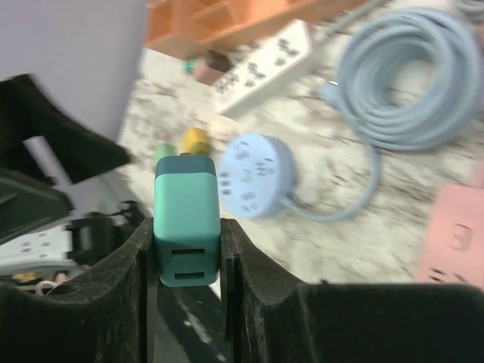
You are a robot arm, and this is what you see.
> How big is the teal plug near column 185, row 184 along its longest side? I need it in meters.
close to 0.06 metres
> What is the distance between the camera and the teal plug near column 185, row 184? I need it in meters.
Looks like 0.14 metres.
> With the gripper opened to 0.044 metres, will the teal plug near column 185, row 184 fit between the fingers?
Yes
